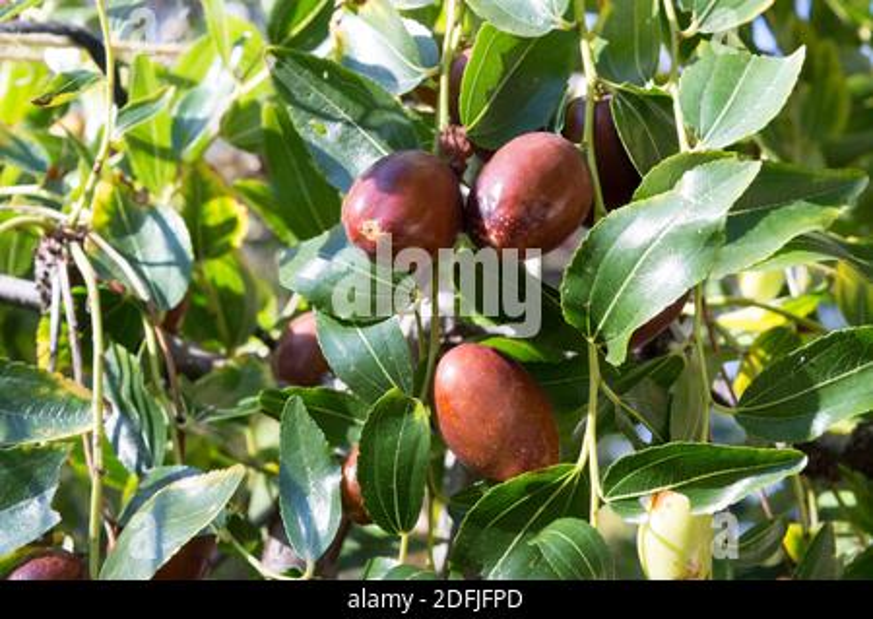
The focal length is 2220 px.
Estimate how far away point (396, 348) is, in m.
0.49
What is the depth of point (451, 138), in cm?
49.4
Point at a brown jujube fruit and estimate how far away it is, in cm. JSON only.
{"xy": [493, 414], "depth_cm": 46.0}
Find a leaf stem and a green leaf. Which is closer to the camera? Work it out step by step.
Leaf stem: at (94, 410), depth: about 49.2 cm
Green leaf: at (650, 255), depth: about 44.6 cm
Depths: 44.6 < 49.2
Closer: green leaf
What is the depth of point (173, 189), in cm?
60.5
